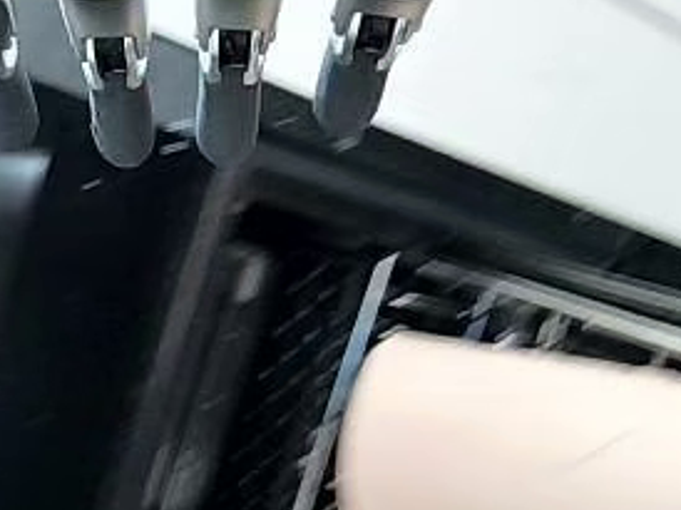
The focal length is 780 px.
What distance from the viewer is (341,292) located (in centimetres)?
41.4

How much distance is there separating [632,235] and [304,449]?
0.740 feet

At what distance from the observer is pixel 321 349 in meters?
0.419

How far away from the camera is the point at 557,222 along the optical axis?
468mm

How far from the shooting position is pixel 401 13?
13.6cm

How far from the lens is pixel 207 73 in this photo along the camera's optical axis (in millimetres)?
161

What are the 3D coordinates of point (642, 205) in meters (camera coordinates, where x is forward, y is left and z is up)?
(0.494, -0.165, 0.028)

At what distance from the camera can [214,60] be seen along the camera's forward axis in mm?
153

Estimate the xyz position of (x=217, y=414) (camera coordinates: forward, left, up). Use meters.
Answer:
(0.404, 0.063, -0.083)

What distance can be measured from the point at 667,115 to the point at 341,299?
21.1cm

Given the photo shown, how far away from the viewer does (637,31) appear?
1.493ft

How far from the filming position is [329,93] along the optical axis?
166 millimetres

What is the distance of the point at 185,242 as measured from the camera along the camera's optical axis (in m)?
0.354

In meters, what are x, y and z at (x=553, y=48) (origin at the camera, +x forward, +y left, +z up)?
(0.428, -0.103, 0.103)
